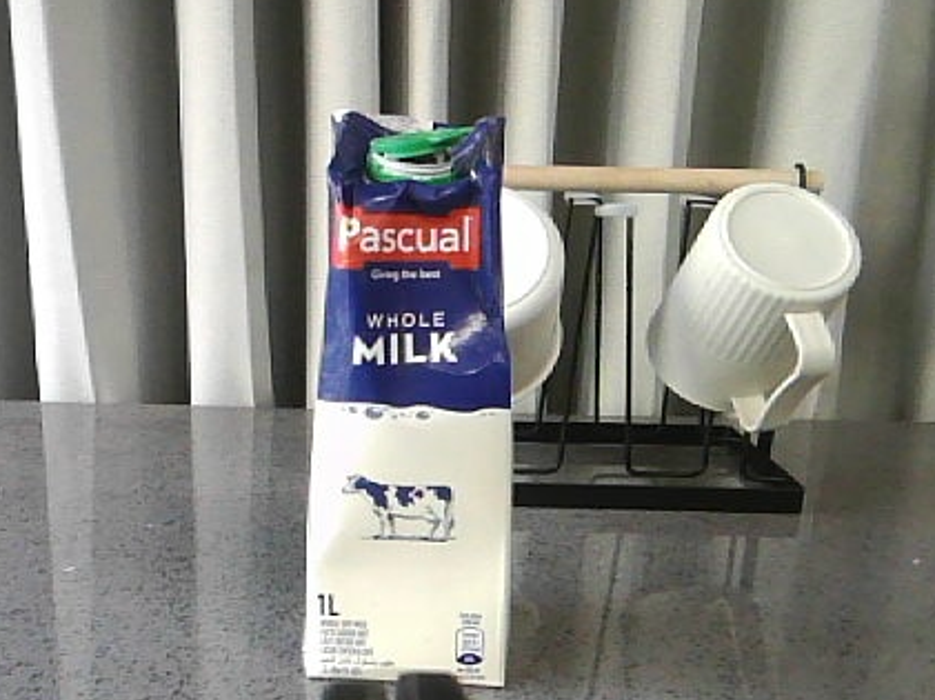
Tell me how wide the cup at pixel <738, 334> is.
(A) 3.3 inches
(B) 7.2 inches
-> (A) 3.3 inches
